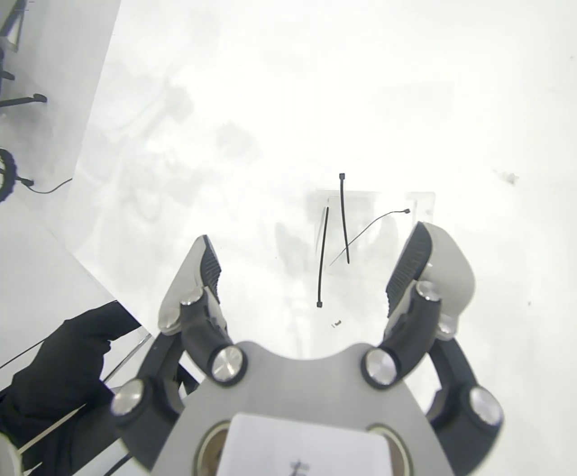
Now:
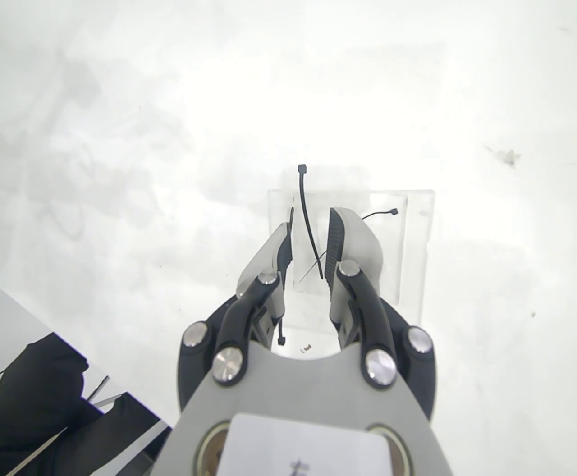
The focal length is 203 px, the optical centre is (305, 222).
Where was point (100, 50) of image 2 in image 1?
[198, 80]
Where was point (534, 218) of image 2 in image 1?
[530, 225]
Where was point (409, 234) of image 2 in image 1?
hidden
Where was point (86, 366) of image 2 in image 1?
[109, 348]
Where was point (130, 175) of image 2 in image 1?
[207, 174]
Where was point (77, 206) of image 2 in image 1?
[159, 195]
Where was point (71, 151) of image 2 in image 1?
[162, 153]
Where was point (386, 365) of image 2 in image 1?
on the gripper
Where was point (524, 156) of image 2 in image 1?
[522, 178]
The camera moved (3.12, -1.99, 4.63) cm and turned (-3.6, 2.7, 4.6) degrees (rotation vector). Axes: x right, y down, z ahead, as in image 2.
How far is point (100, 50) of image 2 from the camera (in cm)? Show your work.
In image 1: (198, 80)
Lens distortion: small
Corrected for the turn = (198, 80) rotated by (3.6, -2.7, -4.6) degrees = (167, 66)
Disparity in x = 167 - 100 = 67 px
Pixels from centre = 167 - 305 = -138 px
Depth = (focal length * move right - pixels from centre * move ahead) / disparity = (203 * 3.12 - (-138) * 4.63) / 67 = (633.36 - (-638.94)) / 67 = 1272.3 / 67 = 19.0 cm
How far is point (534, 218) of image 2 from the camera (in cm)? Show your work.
In image 1: (530, 225)
Lens distortion: small
Corrected for the turn = (530, 225) rotated by (3.6, -2.7, -4.6) degrees = (510, 196)
Disparity in x = 510 - 534 = -24 px
Pixels from centre = 510 - 305 = 205 px
Depth = (focal length * move right - pixels from centre * move ahead) / disparity = (203 * 3.12 - 205 * 4.63) / (-24) = (633.36 - 949.15) / (-24) = -315.79 / (-24) = 13.2 cm
